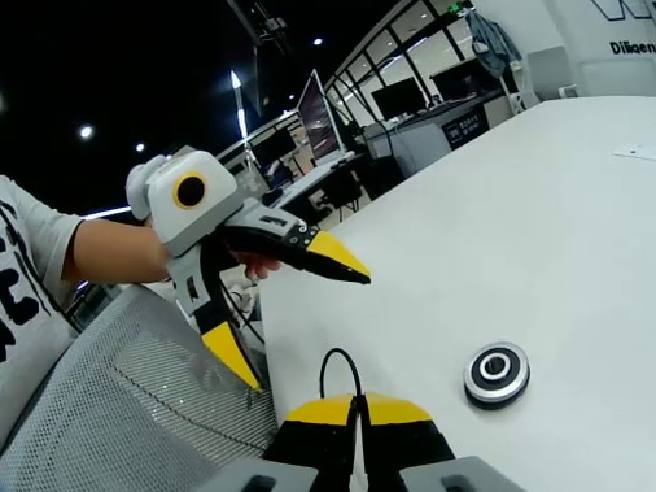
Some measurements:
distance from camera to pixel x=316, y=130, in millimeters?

~773 millimeters

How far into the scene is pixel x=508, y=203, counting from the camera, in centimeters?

~30.9 centimeters

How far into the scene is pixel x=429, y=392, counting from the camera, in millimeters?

~163 millimeters

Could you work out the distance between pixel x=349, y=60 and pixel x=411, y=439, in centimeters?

~508.2 centimeters

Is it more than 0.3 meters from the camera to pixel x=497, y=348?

no

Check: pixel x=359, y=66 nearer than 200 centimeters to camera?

no

